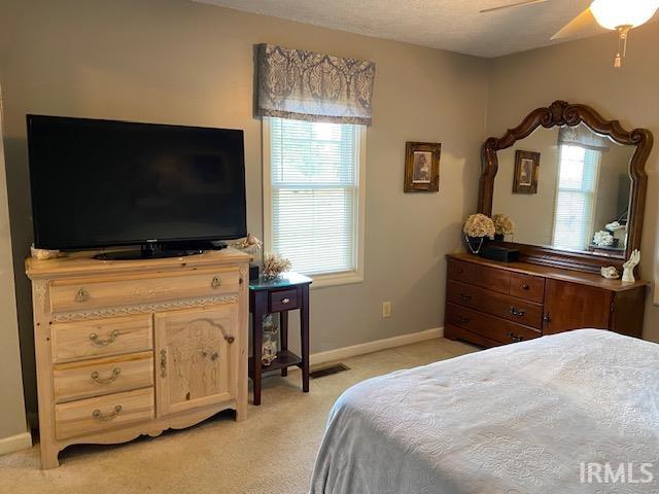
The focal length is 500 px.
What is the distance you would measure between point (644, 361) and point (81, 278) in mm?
2493

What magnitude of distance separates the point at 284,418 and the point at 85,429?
105 cm

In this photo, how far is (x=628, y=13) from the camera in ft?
5.83

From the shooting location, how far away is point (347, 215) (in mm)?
3771

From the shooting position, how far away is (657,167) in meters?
3.26

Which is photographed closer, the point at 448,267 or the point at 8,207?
the point at 8,207

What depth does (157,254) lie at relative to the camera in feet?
8.70

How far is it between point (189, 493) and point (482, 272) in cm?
274

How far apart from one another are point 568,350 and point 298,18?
8.32 ft

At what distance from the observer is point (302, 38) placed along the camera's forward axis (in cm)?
333

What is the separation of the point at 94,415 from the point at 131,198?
1092mm

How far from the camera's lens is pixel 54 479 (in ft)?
7.51

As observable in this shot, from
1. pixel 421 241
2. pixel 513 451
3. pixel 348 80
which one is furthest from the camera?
pixel 421 241

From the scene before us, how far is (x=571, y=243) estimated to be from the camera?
3742 millimetres

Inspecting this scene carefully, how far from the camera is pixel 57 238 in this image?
2.39 metres

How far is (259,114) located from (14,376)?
6.60ft

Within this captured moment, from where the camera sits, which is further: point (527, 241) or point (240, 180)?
point (527, 241)

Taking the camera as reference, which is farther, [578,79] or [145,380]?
[578,79]

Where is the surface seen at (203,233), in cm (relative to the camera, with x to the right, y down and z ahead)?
(-71, -8, 278)

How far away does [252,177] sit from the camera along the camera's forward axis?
3.26m

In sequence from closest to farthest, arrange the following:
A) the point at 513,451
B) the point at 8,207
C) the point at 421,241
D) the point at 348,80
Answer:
the point at 513,451, the point at 8,207, the point at 348,80, the point at 421,241

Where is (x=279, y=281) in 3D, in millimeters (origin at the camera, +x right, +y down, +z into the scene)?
(-314, 217, 3113)

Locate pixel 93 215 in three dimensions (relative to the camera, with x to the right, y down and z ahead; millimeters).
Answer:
(-1177, -156, 2469)
